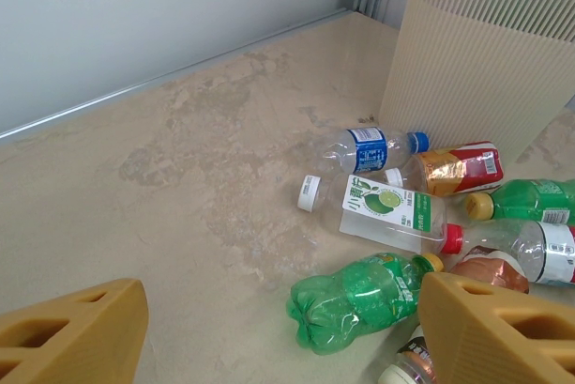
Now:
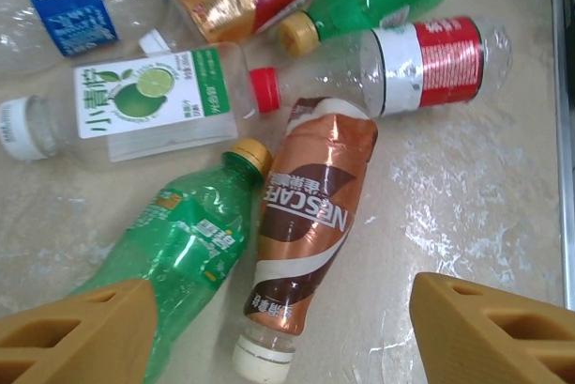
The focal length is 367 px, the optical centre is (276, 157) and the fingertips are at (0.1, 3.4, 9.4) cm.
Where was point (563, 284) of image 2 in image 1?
out of view
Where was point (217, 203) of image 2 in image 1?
[409, 274]
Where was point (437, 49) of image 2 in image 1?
out of view
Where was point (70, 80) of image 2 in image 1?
[346, 179]
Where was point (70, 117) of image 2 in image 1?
[341, 196]
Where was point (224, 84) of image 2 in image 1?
[430, 217]
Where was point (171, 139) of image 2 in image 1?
[383, 233]
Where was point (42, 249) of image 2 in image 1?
[286, 256]
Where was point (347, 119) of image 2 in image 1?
[510, 268]
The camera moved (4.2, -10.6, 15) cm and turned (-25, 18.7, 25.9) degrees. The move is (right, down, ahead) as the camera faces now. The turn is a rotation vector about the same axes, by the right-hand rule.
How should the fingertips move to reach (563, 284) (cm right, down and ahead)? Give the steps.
In image 1: out of view, so can't triangulate
Depth by eye ~ 25.4 cm
Right of the camera ~ 20.1 cm
Down from the camera ~ 8.9 cm
From the fingertips = (right, down, depth) - fingertips = (20.1, 8.9, 25.4) - (0.1, 3.4, 9.4) = (20.0, 5.5, 16.0) cm
Between the fingers? no
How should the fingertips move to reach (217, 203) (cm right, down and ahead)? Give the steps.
In image 1: (409, 274)
Lens distortion: small
Without the rotation = (409, 274) rotated by (25, -18.7, -25.9) degrees = (284, 73)
Disparity in y = 73 - 203 = -130 px
Pixels from centre = 73 - 157 = -84 px
Depth = (focal length * move down - pixels from centre * move ahead) / disparity = (367 * (-10.6) - (-84) * 15) / (-130) = (-3890.2 - (-1260)) / (-130) = -2630.2 / (-130) = 20.2 cm
Right of the camera = (x - centre x) * depth / focal length = (217 - 276) * 20.2 / 367 = -3.2 cm
Down from the camera = (y - centre y) * depth / focal length = (203 - 157) * 20.2 / 367 = 2.5 cm
From the fingertips = (right, down, depth) - fingertips = (-3.2, 2.5, 20.2) - (0.1, 3.4, 9.4) = (-3.3, -0.9, 10.8) cm
Between the fingers? no
